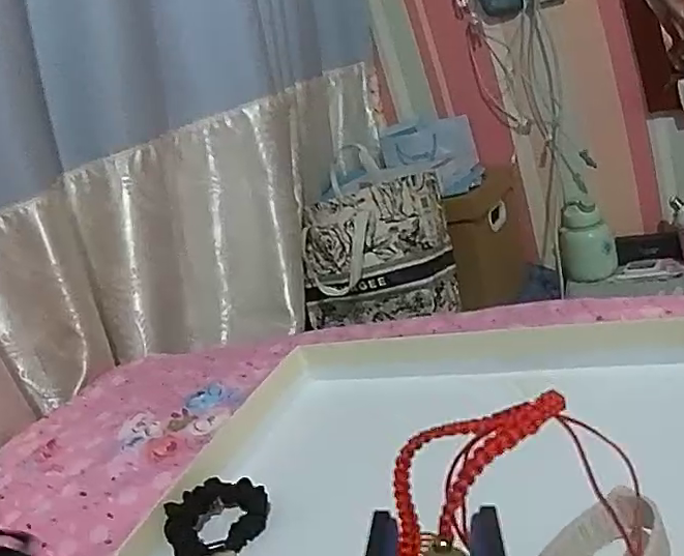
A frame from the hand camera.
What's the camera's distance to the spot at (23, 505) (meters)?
About 0.477 meters
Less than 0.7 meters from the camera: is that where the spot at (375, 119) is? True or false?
False
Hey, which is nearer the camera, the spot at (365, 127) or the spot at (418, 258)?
The spot at (418, 258)
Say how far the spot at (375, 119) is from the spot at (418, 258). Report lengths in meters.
About 0.487 meters
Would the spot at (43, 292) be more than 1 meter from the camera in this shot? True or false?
False
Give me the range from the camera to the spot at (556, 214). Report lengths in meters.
About 1.289 meters
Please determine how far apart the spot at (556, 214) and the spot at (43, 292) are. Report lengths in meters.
About 1.009 meters
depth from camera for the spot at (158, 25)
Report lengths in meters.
About 0.792 meters
